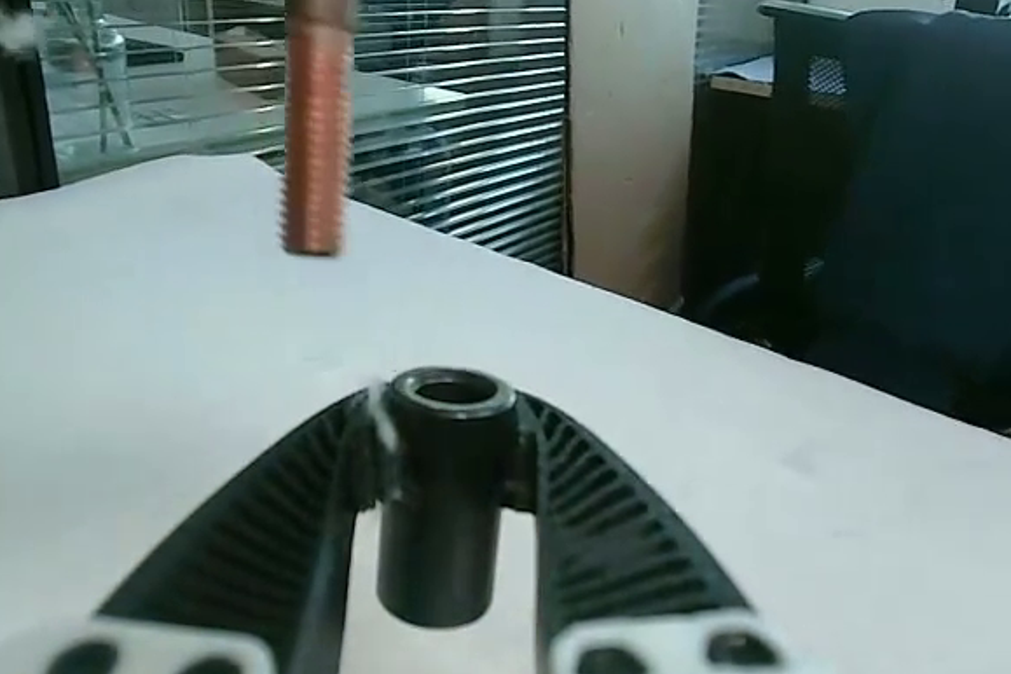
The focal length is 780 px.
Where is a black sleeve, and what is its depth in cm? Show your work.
Position in the image: (447, 489)
Opposite edges: (447, 367), (447, 627)
Apparent size = 627 - 367 = 260 px
Physical size ≈ 4.2 cm
Depth = focal length · physical size / apparent size = 780 · 4.2 / 260 = 12.6 cm
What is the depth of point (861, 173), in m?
0.58
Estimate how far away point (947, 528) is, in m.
0.34
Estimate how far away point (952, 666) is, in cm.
27.9
